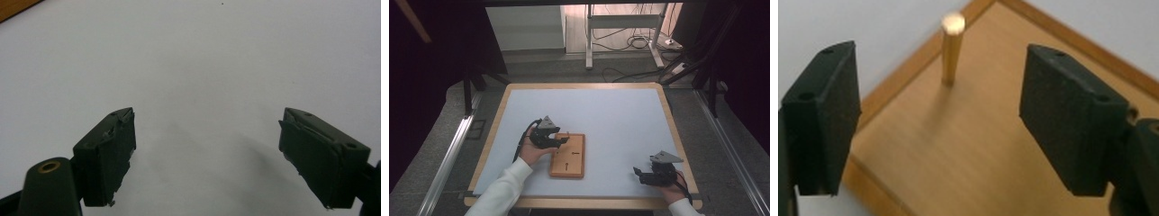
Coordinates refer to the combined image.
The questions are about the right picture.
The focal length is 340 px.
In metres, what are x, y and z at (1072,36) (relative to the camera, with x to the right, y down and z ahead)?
(0.054, -0.038, 0.183)

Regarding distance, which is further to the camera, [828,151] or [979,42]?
[979,42]

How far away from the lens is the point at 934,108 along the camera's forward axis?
6.30 inches

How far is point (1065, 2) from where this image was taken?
20.2 cm

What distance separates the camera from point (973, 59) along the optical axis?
0.176 meters

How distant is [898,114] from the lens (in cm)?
15.5

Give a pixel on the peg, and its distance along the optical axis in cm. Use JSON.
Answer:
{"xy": [949, 52], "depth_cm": 13.2}

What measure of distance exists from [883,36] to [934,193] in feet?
0.284

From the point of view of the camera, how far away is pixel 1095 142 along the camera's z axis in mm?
87

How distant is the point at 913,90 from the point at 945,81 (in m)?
0.016

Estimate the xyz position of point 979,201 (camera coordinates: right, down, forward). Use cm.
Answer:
(0.4, 3.8, 14.4)

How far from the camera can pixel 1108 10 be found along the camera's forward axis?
20.3 cm

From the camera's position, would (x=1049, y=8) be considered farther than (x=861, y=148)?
Yes

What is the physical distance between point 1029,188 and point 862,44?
0.107 meters

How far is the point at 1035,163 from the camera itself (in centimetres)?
15.1

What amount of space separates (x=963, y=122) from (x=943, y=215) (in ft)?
0.140

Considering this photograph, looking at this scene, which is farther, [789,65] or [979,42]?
[979,42]

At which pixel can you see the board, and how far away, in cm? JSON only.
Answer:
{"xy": [1008, 177], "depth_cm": 15.1}

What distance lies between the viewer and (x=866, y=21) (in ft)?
0.583
